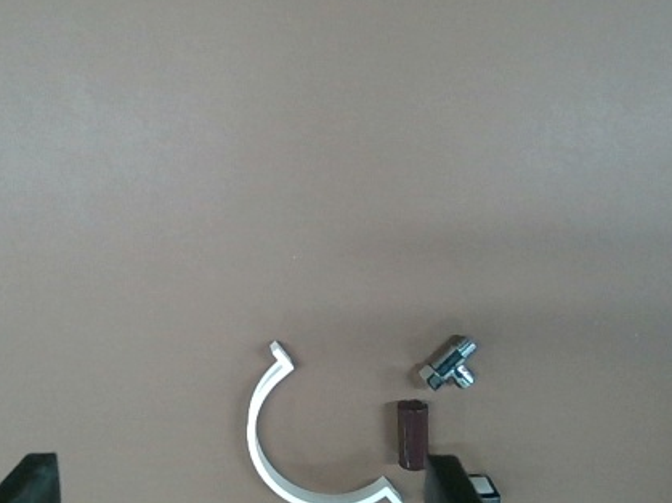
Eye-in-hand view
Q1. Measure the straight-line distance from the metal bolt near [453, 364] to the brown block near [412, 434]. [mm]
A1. Approximately 77 mm.

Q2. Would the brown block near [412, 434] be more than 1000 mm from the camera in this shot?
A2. No.

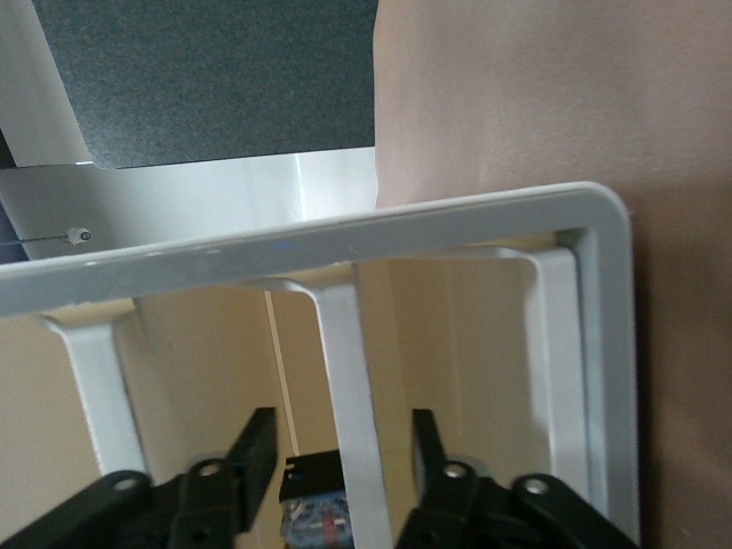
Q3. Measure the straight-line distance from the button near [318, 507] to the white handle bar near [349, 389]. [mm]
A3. Approximately 71 mm.

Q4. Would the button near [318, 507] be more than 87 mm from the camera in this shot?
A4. Yes.

